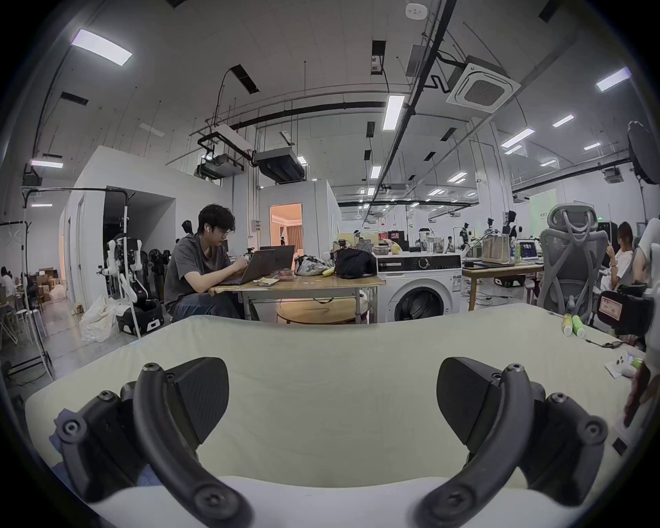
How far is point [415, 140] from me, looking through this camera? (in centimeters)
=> about 618.1 centimeters
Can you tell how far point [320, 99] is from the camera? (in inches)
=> about 147.1 inches
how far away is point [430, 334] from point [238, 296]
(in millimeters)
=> about 1188 millimeters
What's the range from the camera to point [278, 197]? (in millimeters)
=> about 6031 millimeters
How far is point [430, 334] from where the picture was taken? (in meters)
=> about 0.668 meters
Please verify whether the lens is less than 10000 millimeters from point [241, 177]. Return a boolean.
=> true
